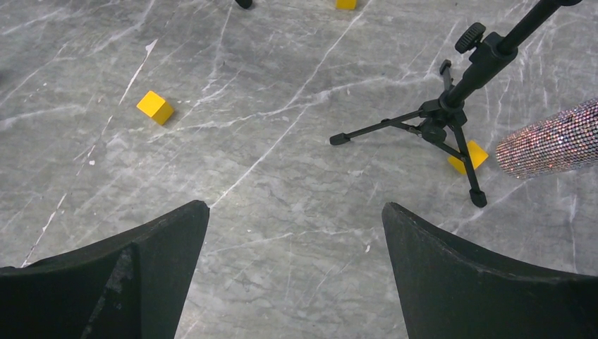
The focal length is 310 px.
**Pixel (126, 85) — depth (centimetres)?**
37.9 centimetres

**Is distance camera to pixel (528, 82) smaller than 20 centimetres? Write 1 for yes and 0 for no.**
0

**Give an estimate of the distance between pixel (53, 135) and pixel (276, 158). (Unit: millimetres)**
270 millimetres

